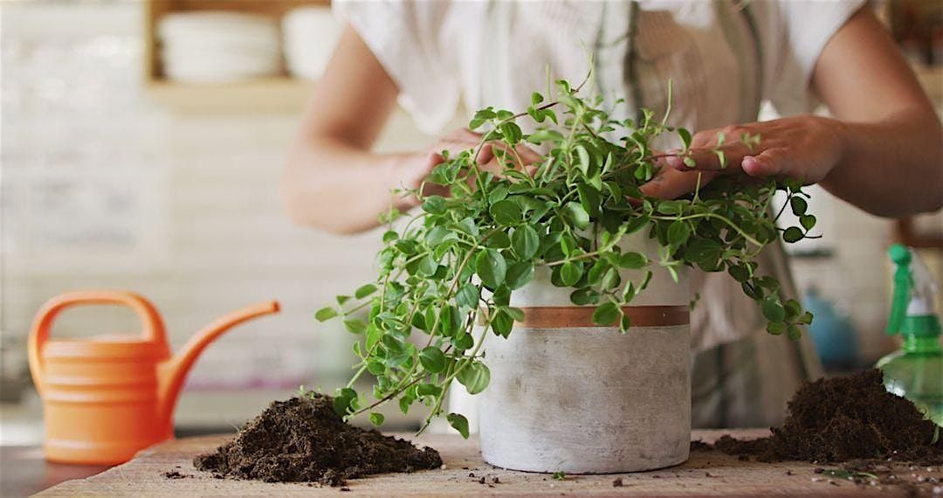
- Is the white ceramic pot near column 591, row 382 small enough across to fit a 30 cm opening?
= Yes
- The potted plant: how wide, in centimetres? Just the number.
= 37.6
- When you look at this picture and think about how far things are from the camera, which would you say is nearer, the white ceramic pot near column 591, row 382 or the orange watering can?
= white ceramic pot
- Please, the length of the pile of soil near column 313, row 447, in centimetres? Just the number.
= 18.4
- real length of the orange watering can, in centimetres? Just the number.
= 23.9
